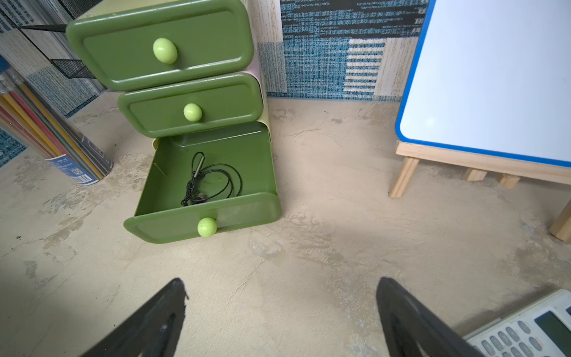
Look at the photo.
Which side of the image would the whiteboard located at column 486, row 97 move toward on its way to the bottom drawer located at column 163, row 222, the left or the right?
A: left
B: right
A
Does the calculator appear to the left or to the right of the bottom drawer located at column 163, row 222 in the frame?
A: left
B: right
B
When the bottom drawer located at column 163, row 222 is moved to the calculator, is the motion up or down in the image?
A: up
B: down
B
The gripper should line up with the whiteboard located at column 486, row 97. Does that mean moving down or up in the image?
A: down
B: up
B
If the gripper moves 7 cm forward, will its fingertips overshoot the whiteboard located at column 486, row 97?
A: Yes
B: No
B
